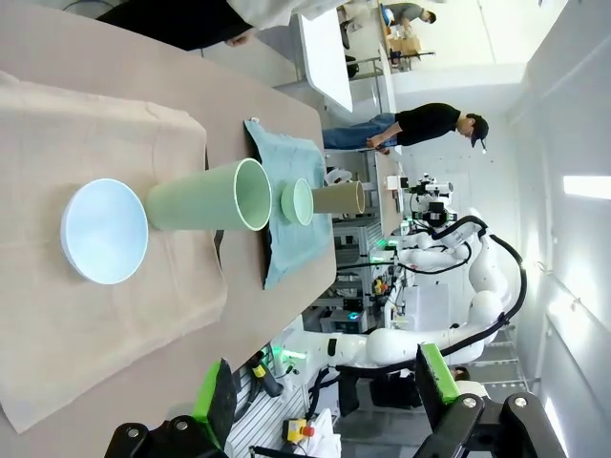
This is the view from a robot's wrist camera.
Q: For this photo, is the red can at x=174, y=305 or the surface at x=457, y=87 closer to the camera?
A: This photo doesn't show any red can.
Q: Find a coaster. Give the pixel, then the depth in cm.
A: There isn't a coaster in this view.
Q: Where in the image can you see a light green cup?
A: x=206, y=197
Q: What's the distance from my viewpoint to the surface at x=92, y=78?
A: 37.8 centimeters
